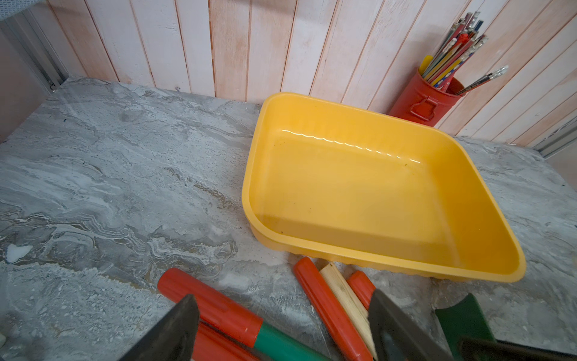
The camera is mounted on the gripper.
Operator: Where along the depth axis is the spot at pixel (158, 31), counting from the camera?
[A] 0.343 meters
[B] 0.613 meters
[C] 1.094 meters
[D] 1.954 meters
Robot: A
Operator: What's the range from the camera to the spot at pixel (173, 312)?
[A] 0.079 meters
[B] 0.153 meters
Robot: A
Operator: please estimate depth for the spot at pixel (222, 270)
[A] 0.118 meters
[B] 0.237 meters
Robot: B
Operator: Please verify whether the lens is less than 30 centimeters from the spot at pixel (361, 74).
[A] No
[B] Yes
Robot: A
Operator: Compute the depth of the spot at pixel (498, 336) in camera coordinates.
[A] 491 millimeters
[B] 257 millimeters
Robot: B
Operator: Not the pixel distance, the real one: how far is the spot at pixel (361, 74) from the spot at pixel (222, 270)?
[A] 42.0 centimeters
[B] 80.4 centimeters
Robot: A
